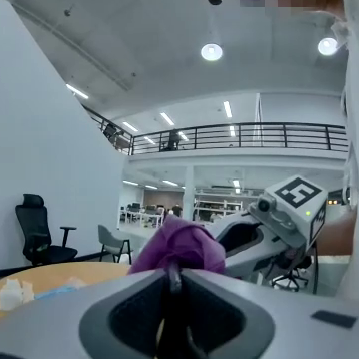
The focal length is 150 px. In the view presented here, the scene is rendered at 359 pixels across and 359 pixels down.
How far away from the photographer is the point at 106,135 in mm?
4564

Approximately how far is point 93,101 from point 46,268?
7.510 metres

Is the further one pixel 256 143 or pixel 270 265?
pixel 256 143

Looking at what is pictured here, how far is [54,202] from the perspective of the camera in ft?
5.829

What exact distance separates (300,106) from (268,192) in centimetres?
539.7

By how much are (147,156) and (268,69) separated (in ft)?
15.304

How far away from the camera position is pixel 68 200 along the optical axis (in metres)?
2.003

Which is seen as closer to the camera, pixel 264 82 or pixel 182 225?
pixel 182 225

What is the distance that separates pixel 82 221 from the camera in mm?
2229

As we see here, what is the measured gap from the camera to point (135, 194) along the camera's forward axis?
719.8 centimetres

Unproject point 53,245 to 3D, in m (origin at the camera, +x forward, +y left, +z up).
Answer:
(1.534, 1.686, -0.850)

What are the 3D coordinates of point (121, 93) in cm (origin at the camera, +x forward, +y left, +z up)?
(566.3, 233.9, 360.5)

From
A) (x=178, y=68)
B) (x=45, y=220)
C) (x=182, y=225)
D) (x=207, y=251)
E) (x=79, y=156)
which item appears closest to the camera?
(x=207, y=251)

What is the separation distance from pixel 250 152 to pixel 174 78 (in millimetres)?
3570

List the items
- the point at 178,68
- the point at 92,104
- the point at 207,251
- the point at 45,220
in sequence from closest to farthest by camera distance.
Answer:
1. the point at 207,251
2. the point at 45,220
3. the point at 178,68
4. the point at 92,104

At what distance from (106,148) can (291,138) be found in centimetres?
462.1

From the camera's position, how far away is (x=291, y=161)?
3.401 metres

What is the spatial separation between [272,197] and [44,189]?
2.447 metres

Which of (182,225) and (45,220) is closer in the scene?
(182,225)

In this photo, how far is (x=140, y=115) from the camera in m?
6.892

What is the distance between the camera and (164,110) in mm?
6452

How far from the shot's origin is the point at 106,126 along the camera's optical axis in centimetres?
448.0

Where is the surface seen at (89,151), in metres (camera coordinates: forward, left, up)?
(2.389, 1.553, 0.506)
